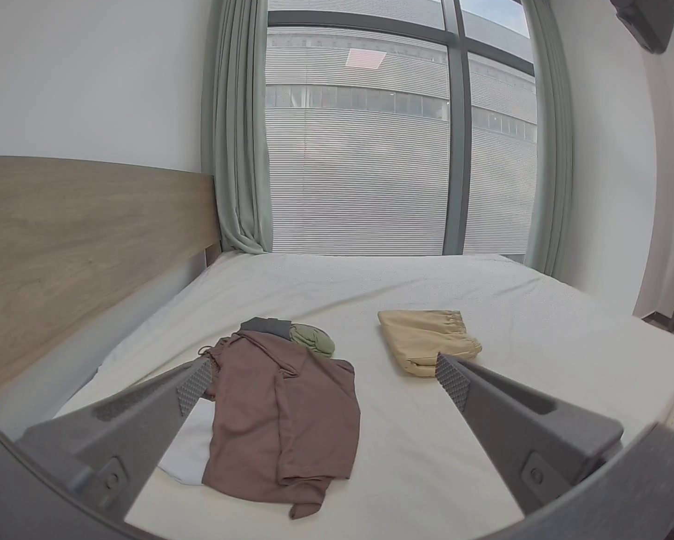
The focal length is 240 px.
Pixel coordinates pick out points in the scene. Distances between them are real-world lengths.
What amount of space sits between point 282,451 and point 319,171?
1.459 metres

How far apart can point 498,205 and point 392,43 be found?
56.58 inches

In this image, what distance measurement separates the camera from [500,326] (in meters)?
0.721

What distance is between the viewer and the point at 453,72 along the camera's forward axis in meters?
1.317

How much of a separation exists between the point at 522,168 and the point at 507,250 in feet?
2.191

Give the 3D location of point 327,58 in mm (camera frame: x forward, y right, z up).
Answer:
(1231, -43, 1385)

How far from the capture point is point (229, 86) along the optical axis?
101.7cm

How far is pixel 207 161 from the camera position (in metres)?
1.151

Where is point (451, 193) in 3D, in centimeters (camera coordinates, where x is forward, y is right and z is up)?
(161.9, 84.3, 54.0)

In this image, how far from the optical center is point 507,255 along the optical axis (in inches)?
68.18

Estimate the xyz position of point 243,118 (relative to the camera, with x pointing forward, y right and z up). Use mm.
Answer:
(1121, -517, 843)

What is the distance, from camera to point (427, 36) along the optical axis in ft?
4.002

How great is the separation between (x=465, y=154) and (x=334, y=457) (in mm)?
1765

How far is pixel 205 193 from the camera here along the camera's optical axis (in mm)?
1135

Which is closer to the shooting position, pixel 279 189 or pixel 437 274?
pixel 437 274

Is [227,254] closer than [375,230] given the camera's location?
Yes

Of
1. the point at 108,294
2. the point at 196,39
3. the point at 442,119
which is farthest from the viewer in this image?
the point at 442,119

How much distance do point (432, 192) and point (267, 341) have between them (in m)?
1.563

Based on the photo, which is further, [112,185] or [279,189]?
[279,189]

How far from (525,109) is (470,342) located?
2077 mm

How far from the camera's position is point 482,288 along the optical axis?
102.8cm

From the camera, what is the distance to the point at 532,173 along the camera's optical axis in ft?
5.128

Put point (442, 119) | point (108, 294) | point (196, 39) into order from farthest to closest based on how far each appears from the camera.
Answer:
point (442, 119) > point (196, 39) > point (108, 294)
